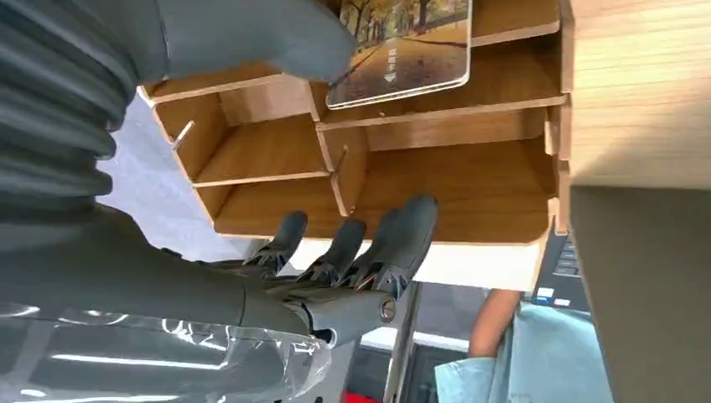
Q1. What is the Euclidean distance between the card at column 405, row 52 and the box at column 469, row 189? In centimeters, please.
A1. 7.8 centimeters.

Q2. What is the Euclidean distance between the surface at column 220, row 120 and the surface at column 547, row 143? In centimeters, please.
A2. 20.4 centimeters.

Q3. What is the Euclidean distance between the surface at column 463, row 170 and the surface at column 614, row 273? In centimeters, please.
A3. 11.2 centimeters.

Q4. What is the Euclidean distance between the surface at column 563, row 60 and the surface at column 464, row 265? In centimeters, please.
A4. 39.5 centimeters.

